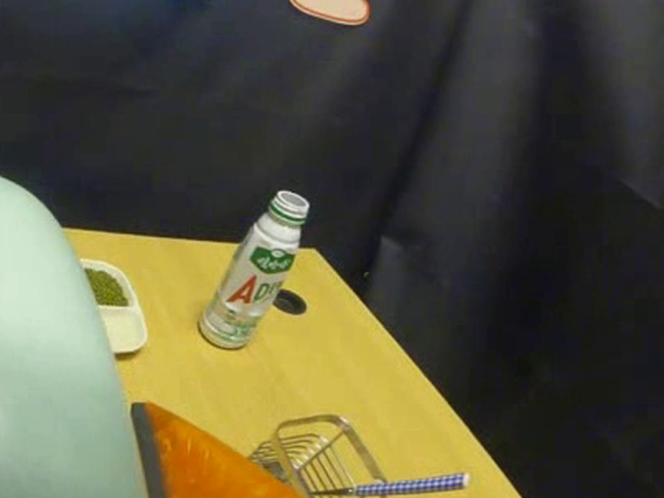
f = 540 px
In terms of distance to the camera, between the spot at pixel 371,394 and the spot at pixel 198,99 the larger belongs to the spot at pixel 198,99.
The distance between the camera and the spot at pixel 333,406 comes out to 572 mm.
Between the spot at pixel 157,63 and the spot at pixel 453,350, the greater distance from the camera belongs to the spot at pixel 453,350.
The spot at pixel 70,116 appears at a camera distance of 677 mm.
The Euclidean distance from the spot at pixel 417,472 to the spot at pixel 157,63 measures 706 mm.
